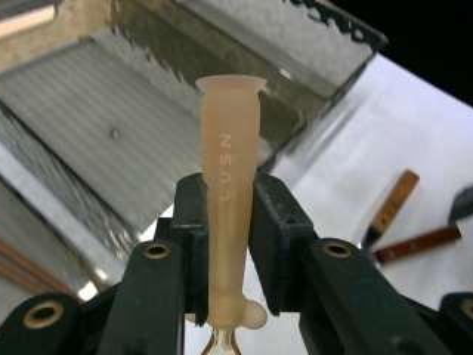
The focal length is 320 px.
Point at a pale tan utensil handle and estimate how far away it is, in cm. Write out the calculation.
Position in the image: (228, 178)
Endpoints: (230, 74), (241, 325)
Span in pixels = √((241 − 230)² + (325 − 74)²) = 251 px
Actual span ≈ 7.0 cm
Distance from the camera = focal length × actual span ÷ span in pixels = 320 × 7.0 ÷ 251 = 8.9 cm
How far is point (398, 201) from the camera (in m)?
0.299
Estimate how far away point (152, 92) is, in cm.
33.1
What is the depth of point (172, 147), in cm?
29.6
